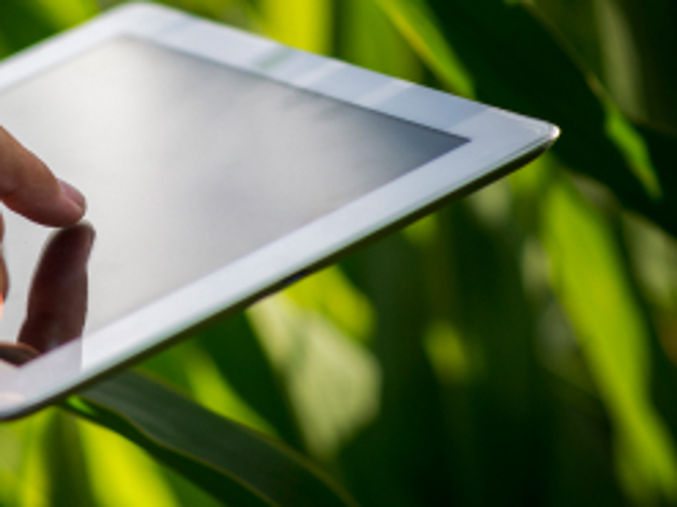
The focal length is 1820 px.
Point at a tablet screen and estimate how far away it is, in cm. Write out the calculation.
Position in the image: (176, 176)
Endpoints: (6, 226), (461, 138)
Size in the image = √((461 − 6)² + (226 − 138)²) = 463 px
Physical size ≈ 16.3 cm
Depth = focal length × physical size / size in the image = 1820 × 16.3 / 463 = 64.1 cm
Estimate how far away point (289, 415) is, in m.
0.84
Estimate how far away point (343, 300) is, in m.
0.94
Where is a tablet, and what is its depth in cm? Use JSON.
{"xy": [198, 190], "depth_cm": 63.2}
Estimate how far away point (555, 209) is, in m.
0.77
